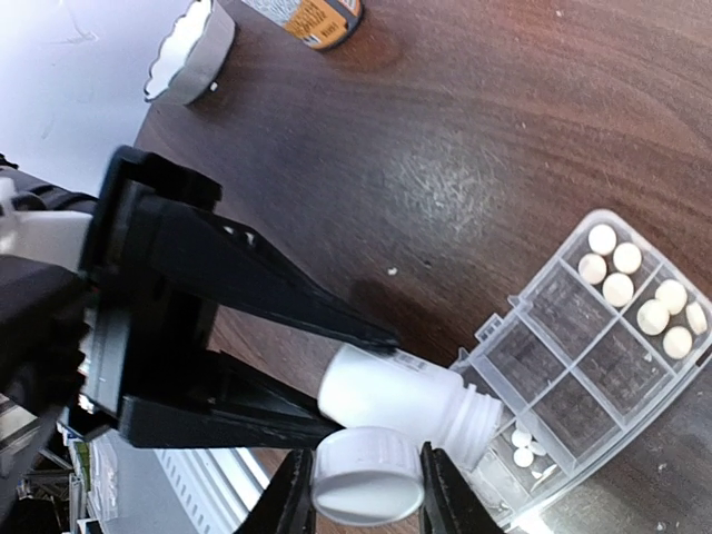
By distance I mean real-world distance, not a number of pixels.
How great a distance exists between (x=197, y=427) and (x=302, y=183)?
0.167 meters

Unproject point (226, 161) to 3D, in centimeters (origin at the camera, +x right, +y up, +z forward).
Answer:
(-11.3, 8.6, 29.5)

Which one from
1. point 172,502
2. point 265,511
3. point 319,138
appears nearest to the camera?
point 265,511

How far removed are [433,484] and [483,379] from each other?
0.246 ft

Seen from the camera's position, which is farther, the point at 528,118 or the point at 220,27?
the point at 220,27

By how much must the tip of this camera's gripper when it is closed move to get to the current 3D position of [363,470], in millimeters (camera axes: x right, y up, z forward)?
(-1, 9, -17)

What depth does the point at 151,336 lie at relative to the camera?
0.106 m

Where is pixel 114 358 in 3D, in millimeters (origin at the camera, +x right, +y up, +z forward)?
(-74, -28, 93)

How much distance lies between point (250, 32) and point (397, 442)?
38.6cm

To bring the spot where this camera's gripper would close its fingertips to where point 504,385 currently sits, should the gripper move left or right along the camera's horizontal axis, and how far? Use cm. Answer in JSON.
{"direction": "right", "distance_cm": 5.5}

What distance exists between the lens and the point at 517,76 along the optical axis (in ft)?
0.514

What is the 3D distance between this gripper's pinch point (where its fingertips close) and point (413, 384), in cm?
2.9

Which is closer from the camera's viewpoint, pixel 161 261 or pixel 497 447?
pixel 161 261

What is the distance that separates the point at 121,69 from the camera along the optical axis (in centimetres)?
45.9

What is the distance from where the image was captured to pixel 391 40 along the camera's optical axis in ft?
0.685

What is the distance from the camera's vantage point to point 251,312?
0.104 meters

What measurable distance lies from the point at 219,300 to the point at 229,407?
0.116 feet

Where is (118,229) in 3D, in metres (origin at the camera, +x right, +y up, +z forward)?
(-0.072, 0.010, 0.096)

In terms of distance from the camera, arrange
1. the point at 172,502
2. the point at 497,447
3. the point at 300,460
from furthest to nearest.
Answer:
the point at 172,502
the point at 497,447
the point at 300,460

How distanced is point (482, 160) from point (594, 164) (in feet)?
0.170

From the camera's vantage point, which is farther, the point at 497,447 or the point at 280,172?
the point at 280,172

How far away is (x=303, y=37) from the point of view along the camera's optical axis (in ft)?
0.749

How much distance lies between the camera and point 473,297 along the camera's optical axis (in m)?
0.157

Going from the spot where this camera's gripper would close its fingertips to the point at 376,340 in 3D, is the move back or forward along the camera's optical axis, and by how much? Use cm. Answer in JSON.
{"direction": "forward", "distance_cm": 2.2}

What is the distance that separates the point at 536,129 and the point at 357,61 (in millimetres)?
131

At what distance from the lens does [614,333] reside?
0.382 feet

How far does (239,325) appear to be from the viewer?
0.814ft
